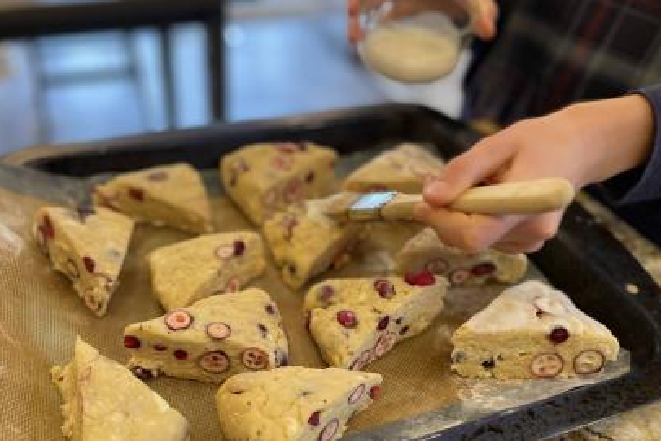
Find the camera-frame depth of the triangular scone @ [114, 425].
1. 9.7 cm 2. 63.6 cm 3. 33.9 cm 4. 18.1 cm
2
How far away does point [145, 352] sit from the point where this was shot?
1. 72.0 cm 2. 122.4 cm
1
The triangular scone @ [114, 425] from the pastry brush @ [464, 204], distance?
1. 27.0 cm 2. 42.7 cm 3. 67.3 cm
1
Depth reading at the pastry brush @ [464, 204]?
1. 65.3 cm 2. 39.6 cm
1
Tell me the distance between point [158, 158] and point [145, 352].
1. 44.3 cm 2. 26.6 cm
2
